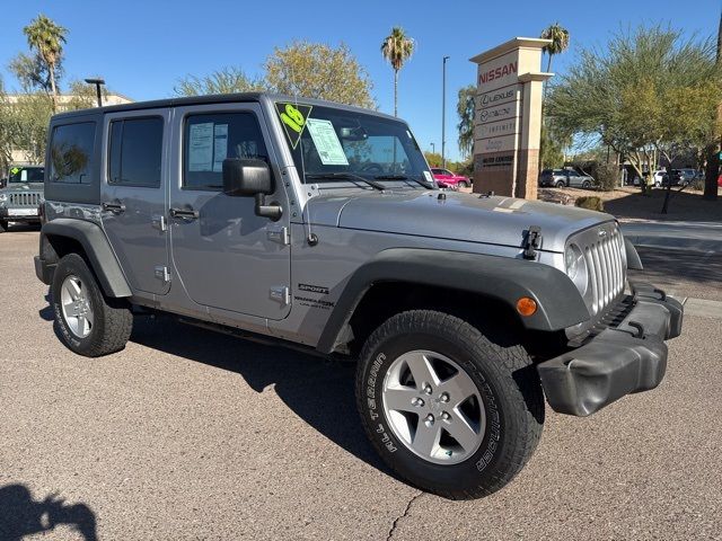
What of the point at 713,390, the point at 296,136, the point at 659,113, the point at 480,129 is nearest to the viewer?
the point at 296,136

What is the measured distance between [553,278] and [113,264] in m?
3.29

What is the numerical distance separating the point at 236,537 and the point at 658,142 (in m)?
24.4

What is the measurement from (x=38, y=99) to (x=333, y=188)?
3957 centimetres

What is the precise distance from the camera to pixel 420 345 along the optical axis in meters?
2.70

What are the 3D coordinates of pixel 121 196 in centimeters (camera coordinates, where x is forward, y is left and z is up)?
(421, 175, 54)

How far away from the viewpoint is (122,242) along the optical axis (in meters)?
4.26

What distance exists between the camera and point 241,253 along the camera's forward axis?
135 inches

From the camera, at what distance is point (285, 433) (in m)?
3.45

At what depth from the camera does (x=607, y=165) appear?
113 feet

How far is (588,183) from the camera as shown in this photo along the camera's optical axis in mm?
39406

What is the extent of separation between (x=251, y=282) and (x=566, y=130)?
26.5m

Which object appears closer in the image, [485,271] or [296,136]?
[485,271]

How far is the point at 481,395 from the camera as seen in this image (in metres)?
2.55

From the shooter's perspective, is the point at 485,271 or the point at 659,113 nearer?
the point at 485,271

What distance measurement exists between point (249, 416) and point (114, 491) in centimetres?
101

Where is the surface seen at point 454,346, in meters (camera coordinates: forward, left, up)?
(2.59, -0.42, -0.34)

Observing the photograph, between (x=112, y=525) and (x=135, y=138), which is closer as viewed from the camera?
(x=112, y=525)

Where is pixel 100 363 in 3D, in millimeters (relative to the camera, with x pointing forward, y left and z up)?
(4688, 2120, -759)

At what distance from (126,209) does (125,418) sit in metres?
1.49

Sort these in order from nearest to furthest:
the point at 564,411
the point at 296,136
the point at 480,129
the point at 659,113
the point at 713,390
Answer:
the point at 564,411, the point at 296,136, the point at 713,390, the point at 480,129, the point at 659,113

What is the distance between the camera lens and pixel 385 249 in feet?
9.37

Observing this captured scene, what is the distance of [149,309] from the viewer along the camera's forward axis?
14.7 feet
